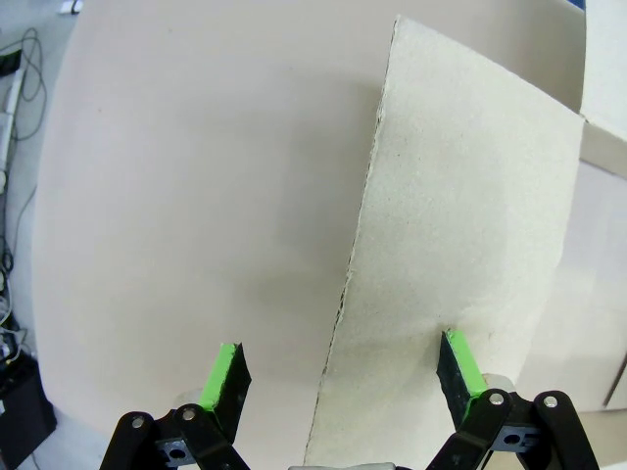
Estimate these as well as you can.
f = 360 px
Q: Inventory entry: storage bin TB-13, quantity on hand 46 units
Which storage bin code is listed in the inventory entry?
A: The storage bin code listed is TB-13.
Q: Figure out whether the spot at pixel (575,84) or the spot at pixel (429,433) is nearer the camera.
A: Closer: the spot at pixel (429,433)
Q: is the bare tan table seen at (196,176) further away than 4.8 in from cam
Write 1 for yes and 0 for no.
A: 1
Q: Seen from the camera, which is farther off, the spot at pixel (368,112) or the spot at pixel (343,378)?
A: It's the spot at pixel (368,112).
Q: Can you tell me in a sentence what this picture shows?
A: A two-fingered gripper with bright green on its fingertips is over a pale tabletop, where a cardboard flap sticks out from what looks like an open box, with cables and dark equipment off to the left.
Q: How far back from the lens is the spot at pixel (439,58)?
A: Maybe 4.6 in.
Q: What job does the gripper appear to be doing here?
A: It seems to be handling a cardboard box flap, perhaps to open or close the box.
